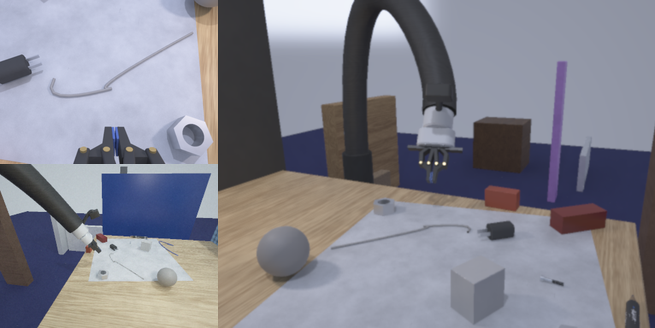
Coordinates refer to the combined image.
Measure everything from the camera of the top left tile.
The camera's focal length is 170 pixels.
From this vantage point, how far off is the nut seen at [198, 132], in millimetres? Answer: 201 millimetres.
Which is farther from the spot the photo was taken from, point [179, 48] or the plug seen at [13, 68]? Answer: Point [179, 48].
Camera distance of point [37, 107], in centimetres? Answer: 20.9 centimetres.
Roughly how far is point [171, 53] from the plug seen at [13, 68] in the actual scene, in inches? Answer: 8.6 inches.
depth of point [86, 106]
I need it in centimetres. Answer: 21.4 centimetres.
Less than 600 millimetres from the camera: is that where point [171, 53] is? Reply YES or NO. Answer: YES.
